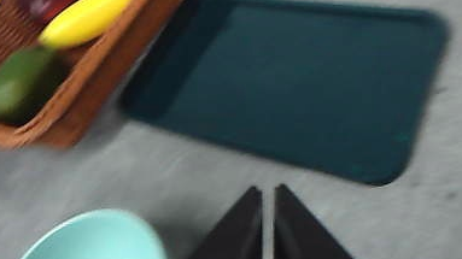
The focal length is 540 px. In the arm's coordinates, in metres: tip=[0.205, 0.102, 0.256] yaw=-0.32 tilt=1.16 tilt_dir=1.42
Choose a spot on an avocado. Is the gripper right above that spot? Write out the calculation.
Avocado: at (19, 82)
Going straight down, the gripper lands: below the image
Gap right in the image ≈ -0.290 m
Gap up in the image ≈ 0.260 m
Image right, in the arm's axes = (cos(yaw), sin(yaw)) = (cos(-0.32), sin(-0.32)) = (0.949, -0.315)
Image up, in the arm's axes = (-sin(yaw), cos(yaw)) = (0.315, 0.949)
Move = gap right · image right + gap up · image up = -0.290 · (0.949, -0.315) + 0.260 · (0.315, 0.949) = (-0.193, 0.338) m
Goal = tip + move = (0.205, 0.102) + (-0.193, 0.338) = (0.012, 0.440) m
Distance to move = √((-0.193)² + 0.338²) = 0.389 m
Lined up (within 0.02 m)? 0.389 ≥ 0.02, so no
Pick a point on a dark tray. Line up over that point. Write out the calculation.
Dark tray: at (292, 82)
Going straight down, the gripper lands: below the image
Gap right in the image ≈ -0.060 m
Gap up in the image ≈ 0.241 m
Image right, in the arm's axes = (cos(yaw), sin(yaw)) = (cos(-0.32), sin(-0.32)) = (0.949, -0.315)
Image up, in the arm's axes = (-sin(yaw), cos(yaw)) = (0.315, 0.949)
Move = gap right · image right + gap up · image up = -0.060 · (0.949, -0.315) + 0.241 · (0.315, 0.949) = (0.019, 0.248) m
Goal = tip + move = (0.205, 0.102) + (0.019, 0.248) = (0.224, 0.350) m
Distance to move = √(0.019² + 0.248²) = 0.249 m
Lined up to begin with (within 0.02 m)? 0.249 ≥ 0.02, so no
